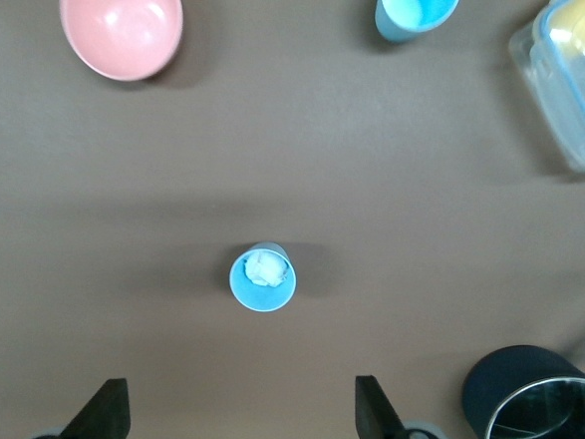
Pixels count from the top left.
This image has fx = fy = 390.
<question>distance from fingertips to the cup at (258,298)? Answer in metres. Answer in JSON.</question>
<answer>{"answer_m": 0.326}</answer>
